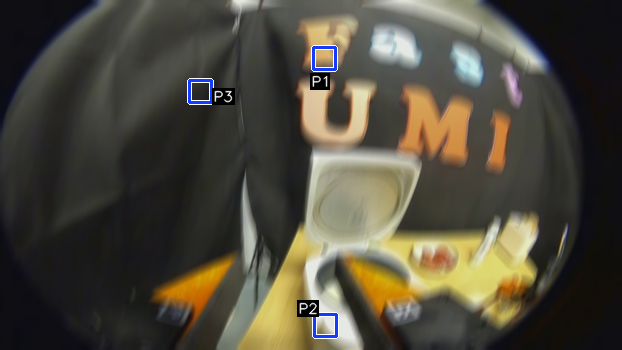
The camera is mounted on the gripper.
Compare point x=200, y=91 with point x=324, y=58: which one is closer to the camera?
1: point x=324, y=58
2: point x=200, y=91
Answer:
2
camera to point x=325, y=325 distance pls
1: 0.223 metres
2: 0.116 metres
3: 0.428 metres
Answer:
1
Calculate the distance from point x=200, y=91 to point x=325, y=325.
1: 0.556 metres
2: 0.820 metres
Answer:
2
